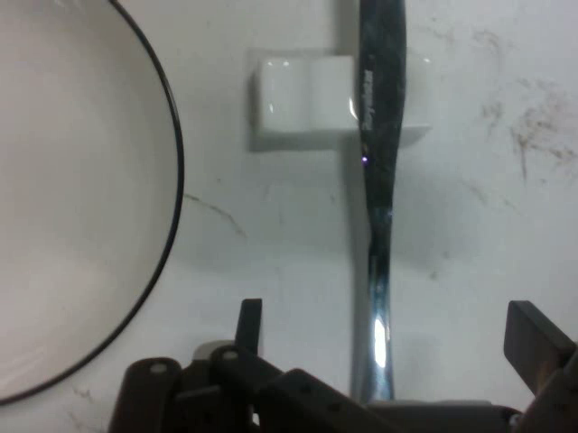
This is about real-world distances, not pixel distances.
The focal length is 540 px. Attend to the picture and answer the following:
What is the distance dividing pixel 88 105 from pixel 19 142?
0.103 feet

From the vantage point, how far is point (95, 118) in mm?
224

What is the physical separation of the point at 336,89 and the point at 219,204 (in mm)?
67

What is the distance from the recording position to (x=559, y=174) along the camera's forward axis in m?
0.236

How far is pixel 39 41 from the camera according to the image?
8.78 inches

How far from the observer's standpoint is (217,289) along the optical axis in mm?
230

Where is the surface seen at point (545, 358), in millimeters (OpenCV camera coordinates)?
(66, 37, 142)

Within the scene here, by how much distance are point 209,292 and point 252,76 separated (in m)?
0.093

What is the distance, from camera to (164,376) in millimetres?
117

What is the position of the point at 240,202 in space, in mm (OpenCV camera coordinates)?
(-21, -6, 230)

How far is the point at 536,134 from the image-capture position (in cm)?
23.5

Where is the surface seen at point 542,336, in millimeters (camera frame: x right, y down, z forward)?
(66, 32, 145)

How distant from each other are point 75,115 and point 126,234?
0.053 meters

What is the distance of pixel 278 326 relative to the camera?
0.758ft

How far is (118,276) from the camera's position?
22.3cm

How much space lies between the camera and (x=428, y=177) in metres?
0.233

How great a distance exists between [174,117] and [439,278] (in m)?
0.127
